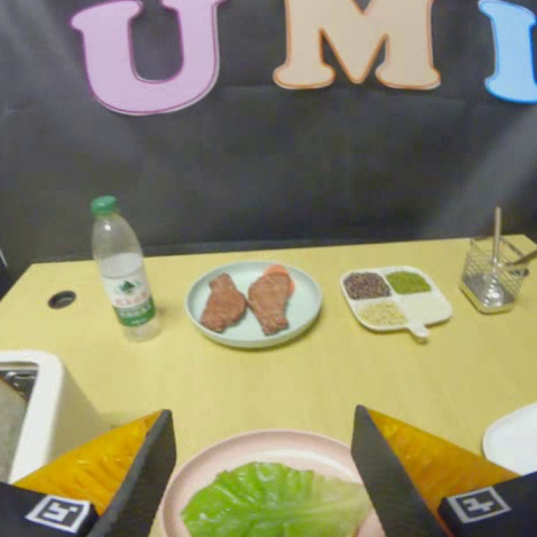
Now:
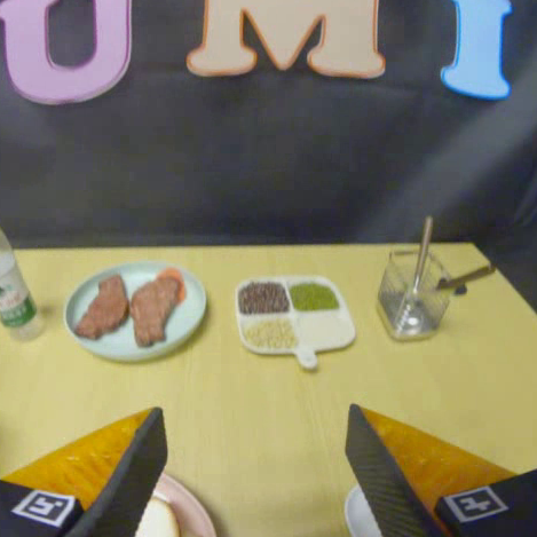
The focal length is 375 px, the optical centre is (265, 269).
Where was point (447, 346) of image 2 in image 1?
[525, 316]
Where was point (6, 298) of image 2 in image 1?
[134, 295]
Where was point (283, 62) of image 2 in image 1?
[357, 77]
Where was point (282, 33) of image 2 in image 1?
[354, 51]
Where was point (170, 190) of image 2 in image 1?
[258, 196]
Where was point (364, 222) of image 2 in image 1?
[434, 219]
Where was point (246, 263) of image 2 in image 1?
[342, 258]
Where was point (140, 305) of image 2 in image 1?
[258, 298]
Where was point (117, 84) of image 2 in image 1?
[206, 96]
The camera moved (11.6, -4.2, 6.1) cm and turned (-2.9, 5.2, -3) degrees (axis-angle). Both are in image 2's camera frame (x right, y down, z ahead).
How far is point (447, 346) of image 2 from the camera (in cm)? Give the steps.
Same point in image 1: (525, 316)
Lens distortion: too large to triangulate
Estimated depth ~ 49.2 cm
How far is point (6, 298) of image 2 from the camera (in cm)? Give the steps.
Same point in image 1: (134, 295)
Lens distortion: too large to triangulate
Estimated depth ~ 40.3 cm
